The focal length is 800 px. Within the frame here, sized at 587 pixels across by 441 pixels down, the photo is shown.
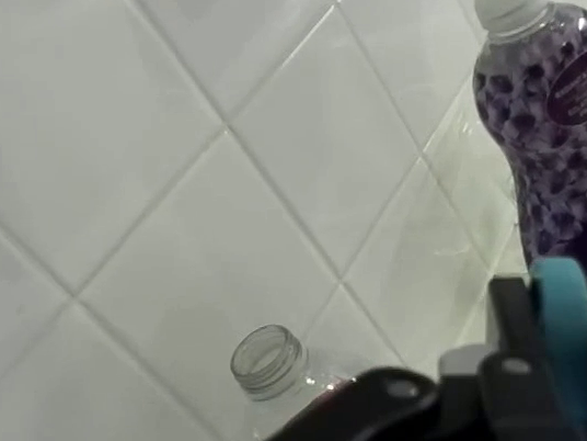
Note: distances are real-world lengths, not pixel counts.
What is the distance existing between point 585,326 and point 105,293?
0.814ft

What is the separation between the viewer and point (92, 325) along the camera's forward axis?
1.143ft

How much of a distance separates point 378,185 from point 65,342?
8.38 inches

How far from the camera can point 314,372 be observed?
0.307 meters

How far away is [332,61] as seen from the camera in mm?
454

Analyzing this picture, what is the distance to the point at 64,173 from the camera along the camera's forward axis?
0.342 meters

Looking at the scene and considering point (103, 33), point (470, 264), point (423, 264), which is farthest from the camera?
point (470, 264)

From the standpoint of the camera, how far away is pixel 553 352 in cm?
14.1

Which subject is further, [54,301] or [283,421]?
[54,301]

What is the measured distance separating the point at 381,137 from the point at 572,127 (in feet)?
0.539

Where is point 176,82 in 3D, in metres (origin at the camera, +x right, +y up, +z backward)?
(-0.052, 0.063, -0.380)

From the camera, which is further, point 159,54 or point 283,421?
point 159,54

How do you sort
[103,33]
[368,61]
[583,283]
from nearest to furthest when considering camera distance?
[583,283] < [103,33] < [368,61]

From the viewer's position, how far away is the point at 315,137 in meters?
0.444

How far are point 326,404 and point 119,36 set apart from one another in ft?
0.909

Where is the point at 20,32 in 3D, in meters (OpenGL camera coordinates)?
(-0.104, 0.073, -0.330)

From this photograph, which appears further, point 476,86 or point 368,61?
point 368,61

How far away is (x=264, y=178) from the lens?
0.417 meters

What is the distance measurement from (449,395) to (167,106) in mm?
275

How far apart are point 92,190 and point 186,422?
0.374 ft

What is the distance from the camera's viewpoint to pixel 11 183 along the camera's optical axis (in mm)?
327

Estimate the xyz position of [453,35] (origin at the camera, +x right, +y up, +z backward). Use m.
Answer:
(0.110, 0.126, -0.541)

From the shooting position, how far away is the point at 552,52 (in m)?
0.320
